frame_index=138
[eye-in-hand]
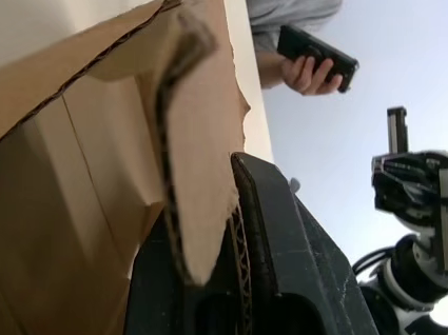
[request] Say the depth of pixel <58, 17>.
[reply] It's 147 millimetres away.
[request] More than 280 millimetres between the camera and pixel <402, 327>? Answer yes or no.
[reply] yes
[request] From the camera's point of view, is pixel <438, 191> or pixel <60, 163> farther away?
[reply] Pixel <438, 191> is further.
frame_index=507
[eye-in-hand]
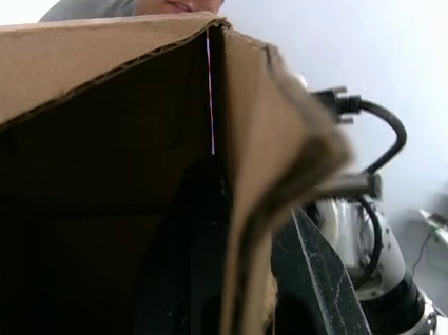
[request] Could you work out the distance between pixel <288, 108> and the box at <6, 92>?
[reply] That's roughly 40 millimetres.
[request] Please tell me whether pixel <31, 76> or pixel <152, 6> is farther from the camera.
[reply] The farther one is pixel <152, 6>.
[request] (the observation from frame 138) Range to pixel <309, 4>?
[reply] Pixel <309, 4> sits about 910 millimetres away.
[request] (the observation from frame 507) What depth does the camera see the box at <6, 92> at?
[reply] Its depth is about 53 millimetres.
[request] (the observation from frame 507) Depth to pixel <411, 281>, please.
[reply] I'd estimate 345 millimetres.
